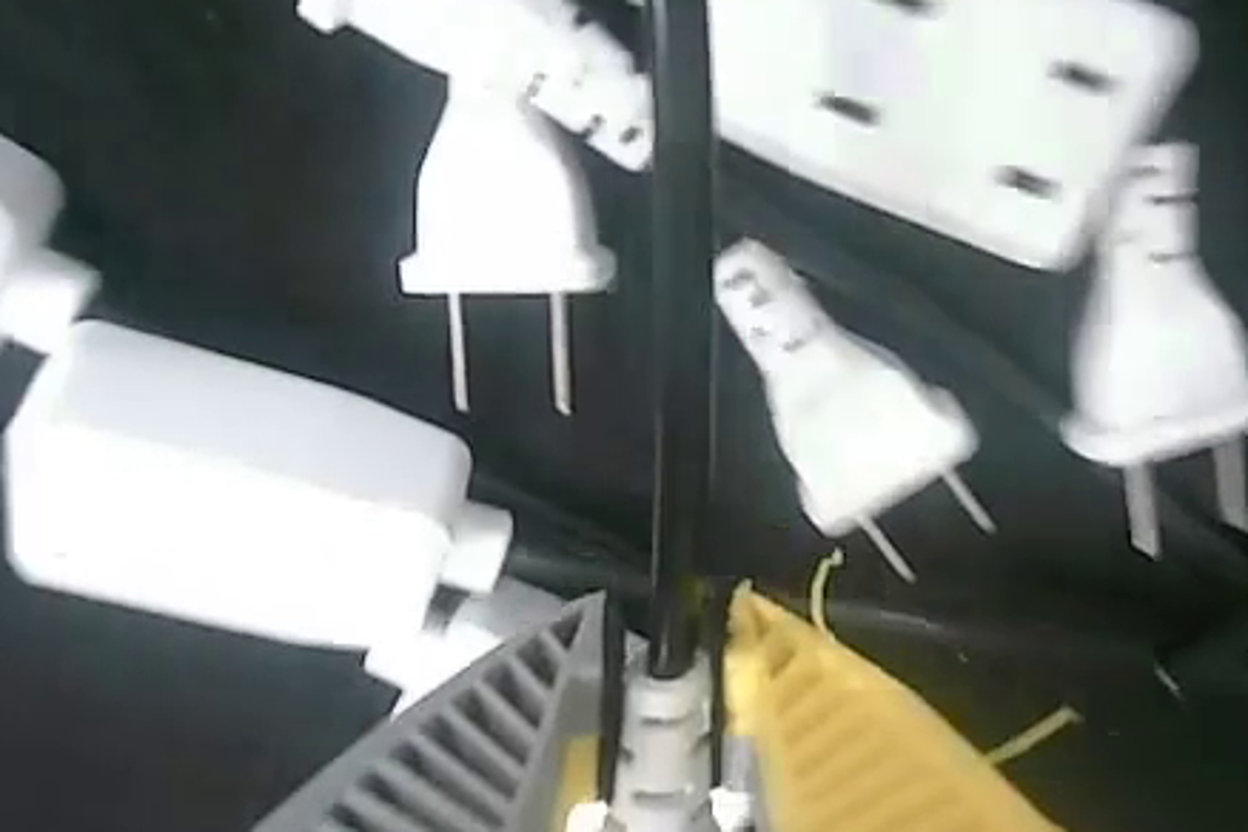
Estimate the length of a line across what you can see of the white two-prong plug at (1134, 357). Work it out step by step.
Physical size ≈ 2.1 cm
Endpoints: (1074, 378), (1241, 322)
Size in the image = √((1241 − 1074)² + (378 − 322)²) = 176 px
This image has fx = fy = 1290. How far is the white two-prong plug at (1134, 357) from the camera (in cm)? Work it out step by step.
Distance from the camera = focal length × physical size / size in the image = 1290 × 2.1 / 176 = 15.4 cm
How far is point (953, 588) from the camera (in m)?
0.186
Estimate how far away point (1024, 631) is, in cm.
19.0
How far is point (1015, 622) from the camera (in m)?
0.190
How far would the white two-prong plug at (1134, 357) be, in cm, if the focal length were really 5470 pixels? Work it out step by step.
Distance from the camera = focal length × physical size / size in the image = 5470 × 2.1 / 176 = 65.3 cm
